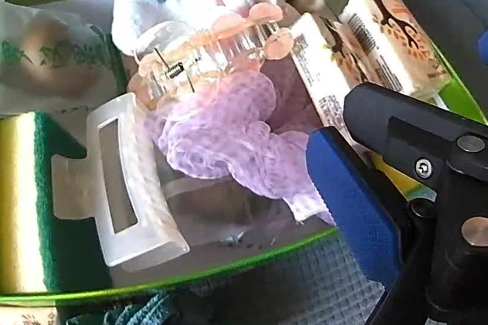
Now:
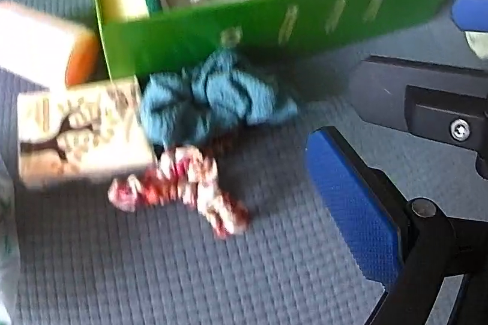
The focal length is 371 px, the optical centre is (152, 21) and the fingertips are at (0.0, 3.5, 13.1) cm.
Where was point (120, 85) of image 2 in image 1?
[38, 313]
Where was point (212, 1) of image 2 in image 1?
[132, 270]
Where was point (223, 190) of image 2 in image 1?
out of view
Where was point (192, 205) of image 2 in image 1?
out of view
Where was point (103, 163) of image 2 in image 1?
out of view
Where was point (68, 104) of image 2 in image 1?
out of view
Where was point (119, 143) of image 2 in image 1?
out of view
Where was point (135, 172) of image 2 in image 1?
out of view
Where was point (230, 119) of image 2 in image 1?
out of view
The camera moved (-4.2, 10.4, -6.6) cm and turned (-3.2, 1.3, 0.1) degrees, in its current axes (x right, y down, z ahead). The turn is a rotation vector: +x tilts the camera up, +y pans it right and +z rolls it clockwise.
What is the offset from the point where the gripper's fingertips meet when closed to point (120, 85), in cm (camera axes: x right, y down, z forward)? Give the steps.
Same point in image 1: (38, 313)
Lens distortion: too large to triangulate
Depth by eye ~ 20.9 cm
Right of the camera = (x - centre x) * depth / focal length = (120 - 152) * 20.9 / 371 = -1.8 cm
Down from the camera = (y - centre y) * depth / focal length = (85 - 21) * 20.9 / 371 = 3.6 cm
Offset = (right, down, depth) - fingertips = (-1.8, 3.6, 20.9) - (0.0, 3.5, 13.1) = (-1.8, 0.1, 7.8) cm
Is that point where the fingertips would close? no
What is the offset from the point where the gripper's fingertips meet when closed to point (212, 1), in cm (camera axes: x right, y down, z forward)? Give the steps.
Same point in image 1: (132, 270)
Lens distortion: too large to triangulate
Depth by eye ~ 20.1 cm
Right of the camera = (x - centre x) * depth / focal length = (212 - 152) * 20.1 / 371 = 3.3 cm
Down from the camera = (y - centre y) * depth / focal length = (1 - 21) * 20.1 / 371 = -1.1 cm
Offset = (right, down, depth) - fingertips = (3.3, -1.1, 20.1) - (0.0, 3.5, 13.1) = (3.3, -4.6, 7.0) cm
Is that point where the fingertips would close? no
